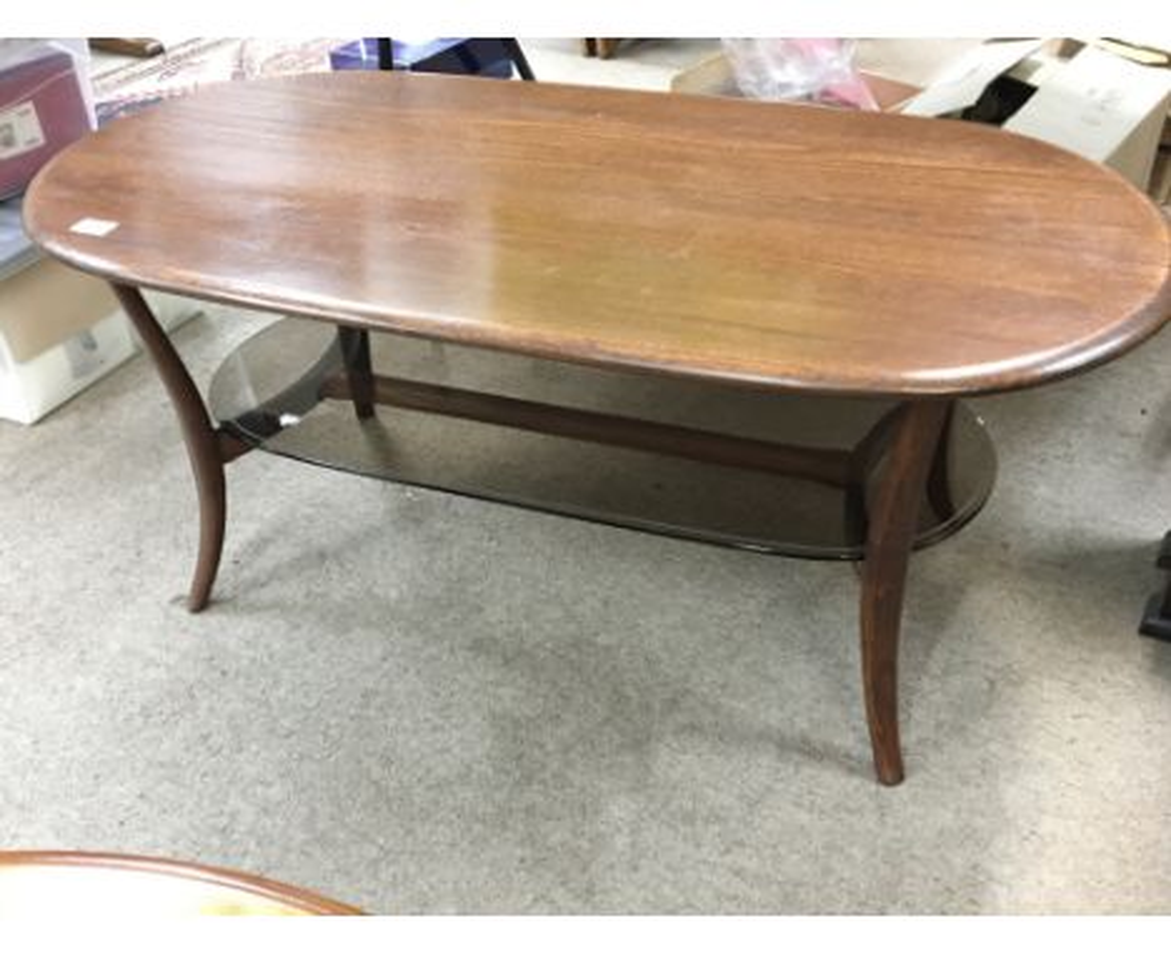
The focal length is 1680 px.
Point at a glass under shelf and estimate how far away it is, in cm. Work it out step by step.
Location: (579, 469)
Edge pixels: (211, 386), (984, 499)
Span in the image = √((984 − 211)² + (499 − 386)²) = 781 px
Actual span ≈ 85.2 cm
Depth = focal length × actual span / span in the image = 1680 × 85.2 / 781 = 183.3 cm
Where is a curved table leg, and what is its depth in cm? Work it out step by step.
Location: (892, 571)
Edge pixels: (882, 782), (912, 401)
Span in the image = √((912 − 882)² + (782 − 401)²) = 382 px
Actual span ≈ 34.8 cm
Depth = focal length × actual span / span in the image = 1680 × 34.8 / 382 = 153.0 cm
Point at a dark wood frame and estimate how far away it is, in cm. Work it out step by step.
Location: (819, 464)
Edge pixels: (166, 389), (909, 539)
Span in the image = √((909 − 166)² + (539 − 389)²) = 758 px
Actual span ≈ 74.1 cm
Depth = focal length × actual span / span in the image = 1680 × 74.1 / 758 = 164.2 cm
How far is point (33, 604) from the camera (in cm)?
187.8
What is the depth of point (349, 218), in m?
1.569
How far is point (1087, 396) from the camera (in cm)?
213.5
